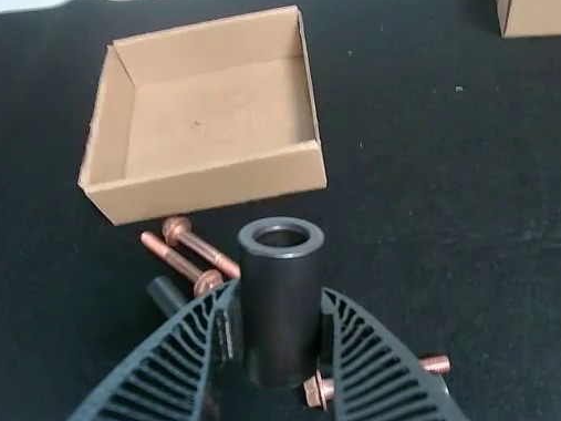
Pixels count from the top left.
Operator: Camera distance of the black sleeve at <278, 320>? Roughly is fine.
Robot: approximately 12 cm
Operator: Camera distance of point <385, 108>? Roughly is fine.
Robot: approximately 38 cm
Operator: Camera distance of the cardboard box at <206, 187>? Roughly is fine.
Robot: approximately 32 cm
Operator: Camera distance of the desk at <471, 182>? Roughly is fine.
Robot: approximately 32 cm
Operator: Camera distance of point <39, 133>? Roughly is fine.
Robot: approximately 43 cm
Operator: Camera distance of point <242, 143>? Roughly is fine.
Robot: approximately 37 cm
